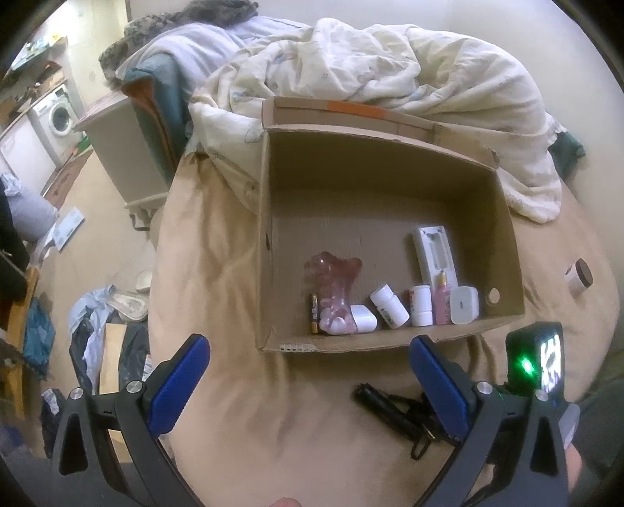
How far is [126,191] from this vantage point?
0.708 meters

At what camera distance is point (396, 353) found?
9.60 inches

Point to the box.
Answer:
(269, 234)

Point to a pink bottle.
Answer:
(440,300)

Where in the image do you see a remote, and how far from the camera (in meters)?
(433, 254), 0.272 meters

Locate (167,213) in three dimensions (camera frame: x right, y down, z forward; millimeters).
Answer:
(-227, -83, 331)

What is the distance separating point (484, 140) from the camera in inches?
13.56

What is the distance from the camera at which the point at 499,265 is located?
9.03 inches

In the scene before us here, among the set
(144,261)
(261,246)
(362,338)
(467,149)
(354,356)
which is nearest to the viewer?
(261,246)

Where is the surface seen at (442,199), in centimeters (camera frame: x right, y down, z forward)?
(19.6, -9.7, 30.4)

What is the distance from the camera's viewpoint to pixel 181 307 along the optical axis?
0.256m

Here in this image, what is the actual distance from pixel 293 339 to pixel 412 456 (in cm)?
19.1

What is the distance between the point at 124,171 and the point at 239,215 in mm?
681

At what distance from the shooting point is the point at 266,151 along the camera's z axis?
181 mm

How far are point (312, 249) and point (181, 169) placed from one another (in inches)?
12.28

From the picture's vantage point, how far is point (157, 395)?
0.061 metres

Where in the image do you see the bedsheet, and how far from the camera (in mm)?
(218, 281), 273 mm

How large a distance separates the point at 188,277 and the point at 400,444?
316 millimetres

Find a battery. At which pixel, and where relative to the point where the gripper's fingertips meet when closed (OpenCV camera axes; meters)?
[313,318], offset (0.005, 0.021, 0.121)

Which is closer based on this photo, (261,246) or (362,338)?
(261,246)

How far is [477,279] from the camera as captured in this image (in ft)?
0.889

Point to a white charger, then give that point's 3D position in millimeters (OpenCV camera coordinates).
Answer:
(464,304), at (171, 43, 223)

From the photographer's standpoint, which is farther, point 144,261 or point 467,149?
point 144,261
